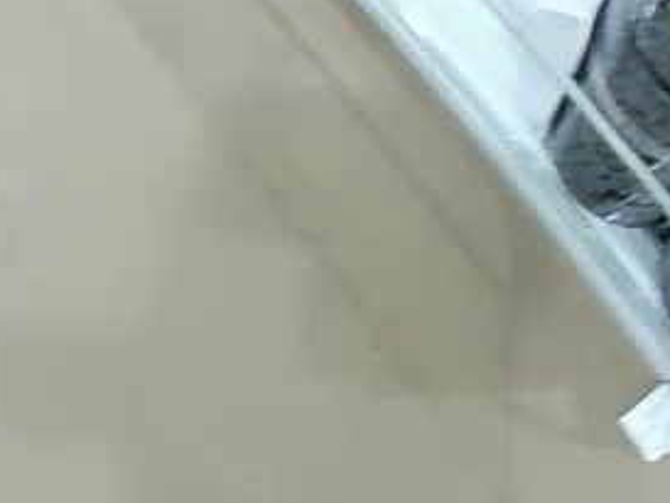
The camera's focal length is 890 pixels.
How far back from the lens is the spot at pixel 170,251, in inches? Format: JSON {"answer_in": 10.7}
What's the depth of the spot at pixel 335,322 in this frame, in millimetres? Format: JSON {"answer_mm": 268}
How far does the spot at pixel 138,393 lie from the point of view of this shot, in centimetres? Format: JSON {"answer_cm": 26.2}
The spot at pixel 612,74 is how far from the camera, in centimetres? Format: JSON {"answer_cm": 20.5}
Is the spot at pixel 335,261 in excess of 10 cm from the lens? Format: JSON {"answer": true}
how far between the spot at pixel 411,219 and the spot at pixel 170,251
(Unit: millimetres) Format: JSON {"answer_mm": 76}
